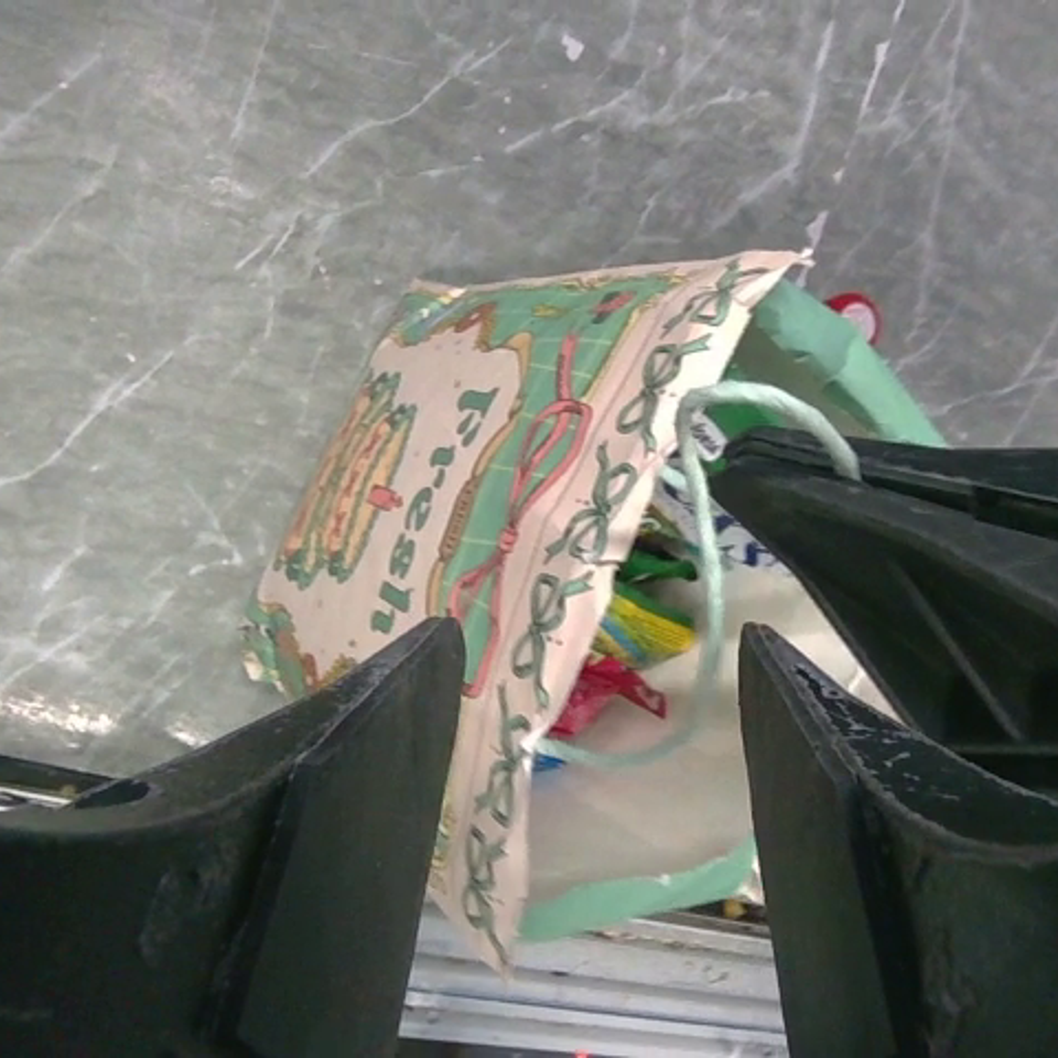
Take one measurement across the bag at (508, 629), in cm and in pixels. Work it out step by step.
True size ≈ 21.3 cm
Edges: (481, 954), (538, 282)
Apparent size = √((538 - 481)² + (954 - 282)²) = 674 px
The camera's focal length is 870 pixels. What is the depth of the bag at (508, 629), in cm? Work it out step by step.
Distance = focal length × true size / apparent size = 870 × 21.3 / 674 = 27.5 cm
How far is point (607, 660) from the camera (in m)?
0.381
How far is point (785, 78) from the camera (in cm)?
51.1
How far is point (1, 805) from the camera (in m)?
0.383
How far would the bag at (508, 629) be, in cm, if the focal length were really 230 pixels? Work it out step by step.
Distance = focal length × true size / apparent size = 230 × 21.3 / 674 = 7.3 cm
